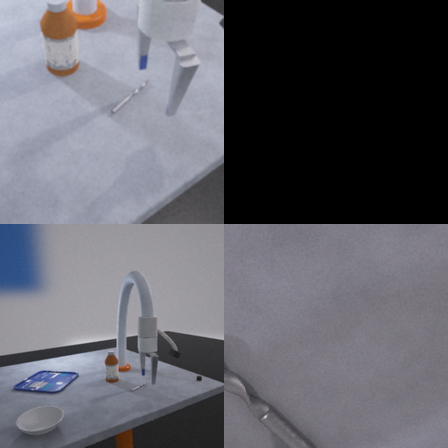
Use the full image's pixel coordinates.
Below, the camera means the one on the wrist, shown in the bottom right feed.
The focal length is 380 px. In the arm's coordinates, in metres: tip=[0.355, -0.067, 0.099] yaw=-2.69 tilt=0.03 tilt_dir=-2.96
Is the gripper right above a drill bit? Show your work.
Drill bit: pixel (239, 389)
Spot straight below the gripper: (335, 356)
Error right in the image ≈ -0.042 m
Error up in the image ≈ -0.012 m
Image right, in the arm's axes = (cos(yaw), sin(yaw)) = (cos(-2.69), sin(-2.69)) = (-0.900, -0.436)
Image up, in the arm's axes = (-sin(yaw), cos(yaw)) = (0.436, -0.900)
Move = error right · image right + error up · image up = -0.042 · (-0.900, -0.436) + (-0.012) · (0.436, -0.900) = (0.033, 0.029) m
Goal = tip + move = (0.355, -0.067) + (0.033, 0.029) = (0.388, -0.038) m
Distance to move = √(0.033² + 0.029²) = 0.044 m
Lined up (within 0.02 m)? 0.044 ≥ 0.02, so no
